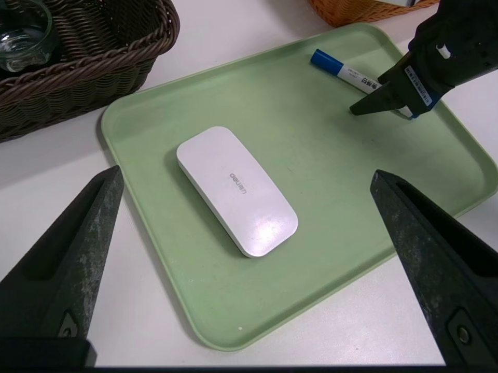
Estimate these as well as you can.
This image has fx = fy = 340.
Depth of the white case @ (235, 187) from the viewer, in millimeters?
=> 302
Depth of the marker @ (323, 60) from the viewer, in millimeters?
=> 399
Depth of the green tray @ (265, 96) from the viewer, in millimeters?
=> 385
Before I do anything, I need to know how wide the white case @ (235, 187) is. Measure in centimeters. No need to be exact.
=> 6
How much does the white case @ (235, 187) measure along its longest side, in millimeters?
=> 128
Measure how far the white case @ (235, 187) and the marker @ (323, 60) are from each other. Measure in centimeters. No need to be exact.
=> 21
